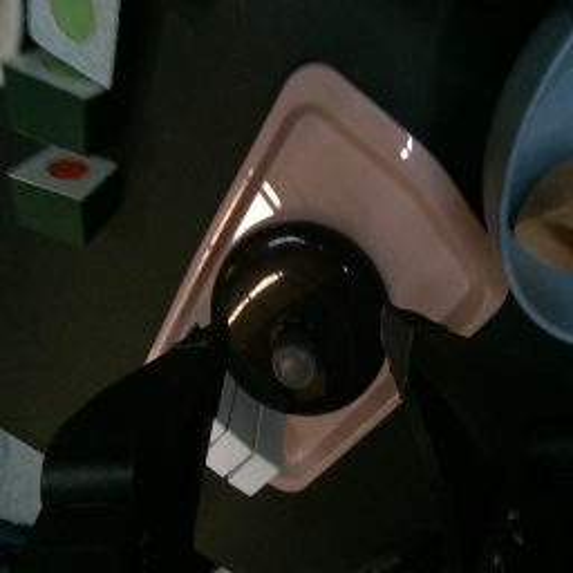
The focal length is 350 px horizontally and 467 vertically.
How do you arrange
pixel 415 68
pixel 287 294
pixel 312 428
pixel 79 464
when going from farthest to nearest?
pixel 312 428 > pixel 287 294 > pixel 415 68 > pixel 79 464

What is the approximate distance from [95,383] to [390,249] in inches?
9.85

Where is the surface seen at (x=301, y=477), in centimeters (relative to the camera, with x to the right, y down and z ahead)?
(1.2, 11.6, 28.5)

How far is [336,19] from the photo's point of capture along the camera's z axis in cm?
15.9

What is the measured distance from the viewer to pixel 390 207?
0.188m

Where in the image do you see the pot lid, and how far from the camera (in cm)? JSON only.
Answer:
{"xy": [296, 330], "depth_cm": 20.7}

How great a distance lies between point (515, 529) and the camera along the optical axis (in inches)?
2.90

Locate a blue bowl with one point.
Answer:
[545, 182]

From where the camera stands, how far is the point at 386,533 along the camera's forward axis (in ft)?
1.005

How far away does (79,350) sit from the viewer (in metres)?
0.279

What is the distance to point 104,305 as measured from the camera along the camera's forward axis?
0.836ft

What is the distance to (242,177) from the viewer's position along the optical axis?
0.189 metres

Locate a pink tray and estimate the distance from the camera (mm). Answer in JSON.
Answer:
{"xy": [336, 168], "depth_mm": 185}

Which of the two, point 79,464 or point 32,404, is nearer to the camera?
point 79,464

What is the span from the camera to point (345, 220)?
19.6 cm

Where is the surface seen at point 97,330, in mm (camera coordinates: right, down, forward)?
(-144, 24, 266)

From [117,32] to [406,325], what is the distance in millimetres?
161

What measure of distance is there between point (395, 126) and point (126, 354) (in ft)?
0.743

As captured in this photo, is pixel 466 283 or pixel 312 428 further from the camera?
pixel 312 428

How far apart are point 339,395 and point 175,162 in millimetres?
147
